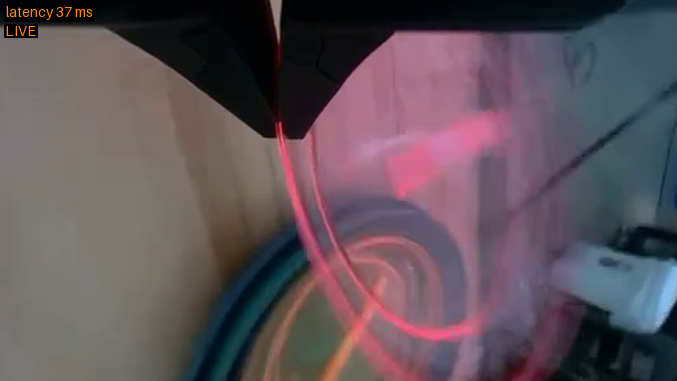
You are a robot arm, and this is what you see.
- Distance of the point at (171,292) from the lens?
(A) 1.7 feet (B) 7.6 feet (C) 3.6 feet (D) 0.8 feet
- (D)
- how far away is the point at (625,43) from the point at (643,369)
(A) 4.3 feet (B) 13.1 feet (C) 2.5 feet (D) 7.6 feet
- (D)
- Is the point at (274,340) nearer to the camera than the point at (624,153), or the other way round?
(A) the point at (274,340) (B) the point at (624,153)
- (A)
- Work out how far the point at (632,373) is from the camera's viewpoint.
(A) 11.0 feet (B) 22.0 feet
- (A)
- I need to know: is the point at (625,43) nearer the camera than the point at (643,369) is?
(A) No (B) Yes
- (B)
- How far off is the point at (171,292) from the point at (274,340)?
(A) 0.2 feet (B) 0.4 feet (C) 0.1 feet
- (A)
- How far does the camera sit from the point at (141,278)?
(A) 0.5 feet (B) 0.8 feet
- (B)
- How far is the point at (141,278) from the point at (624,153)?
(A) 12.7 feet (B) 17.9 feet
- (A)
